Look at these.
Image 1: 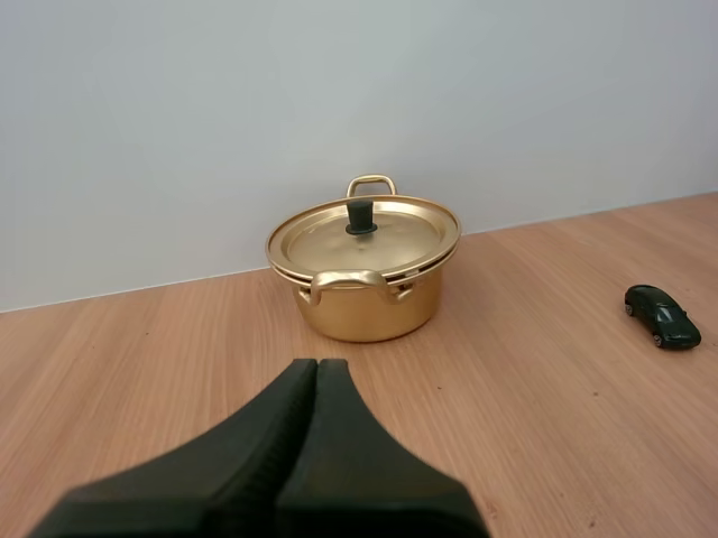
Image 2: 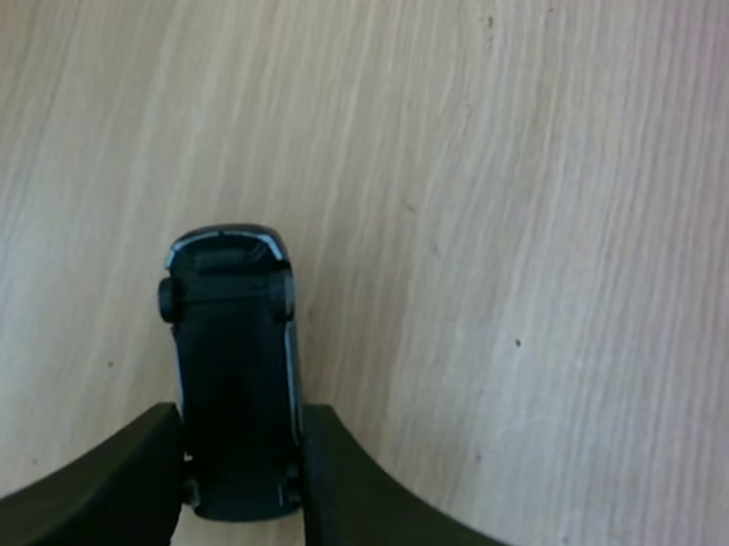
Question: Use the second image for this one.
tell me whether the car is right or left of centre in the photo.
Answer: Left

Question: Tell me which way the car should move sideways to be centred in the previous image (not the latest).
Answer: Left

